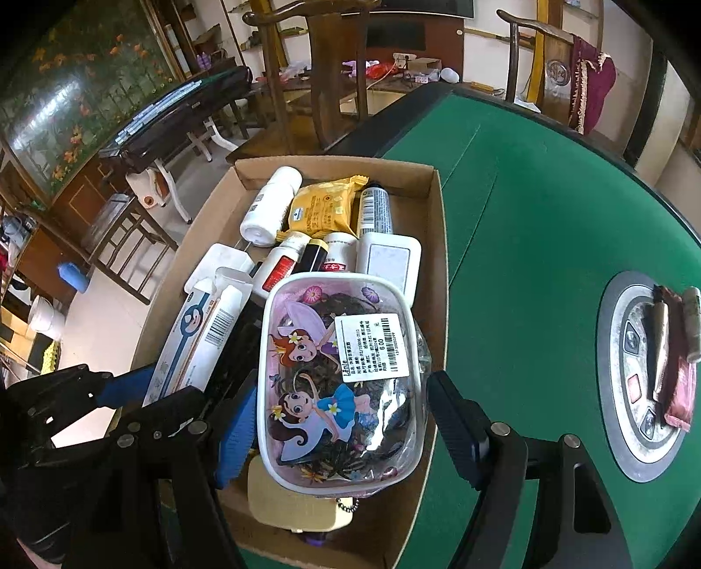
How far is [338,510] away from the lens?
0.103 m

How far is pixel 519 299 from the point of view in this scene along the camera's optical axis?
0.183 metres

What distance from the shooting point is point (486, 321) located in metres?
0.179

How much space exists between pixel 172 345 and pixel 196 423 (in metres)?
0.083

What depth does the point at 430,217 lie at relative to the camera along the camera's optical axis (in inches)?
7.99

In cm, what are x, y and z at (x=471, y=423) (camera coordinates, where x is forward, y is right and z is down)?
(7.4, 4.1, 4.0)

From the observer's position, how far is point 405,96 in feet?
1.234

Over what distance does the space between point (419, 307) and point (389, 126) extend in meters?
0.288

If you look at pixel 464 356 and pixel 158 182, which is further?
pixel 158 182

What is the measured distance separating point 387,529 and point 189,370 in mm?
148

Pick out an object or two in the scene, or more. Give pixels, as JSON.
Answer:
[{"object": "glossy rounded clear pouch", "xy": [340, 385]}]

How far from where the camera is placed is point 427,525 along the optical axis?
122 millimetres

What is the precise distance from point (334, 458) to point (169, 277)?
0.186 meters

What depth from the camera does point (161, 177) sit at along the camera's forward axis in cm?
153.5

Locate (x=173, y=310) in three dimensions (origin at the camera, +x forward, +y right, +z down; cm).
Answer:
(19.0, -14.3, 0.7)

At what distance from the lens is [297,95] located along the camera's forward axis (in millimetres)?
1646

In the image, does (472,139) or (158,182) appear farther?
(158,182)

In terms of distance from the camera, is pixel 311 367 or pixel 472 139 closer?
pixel 311 367
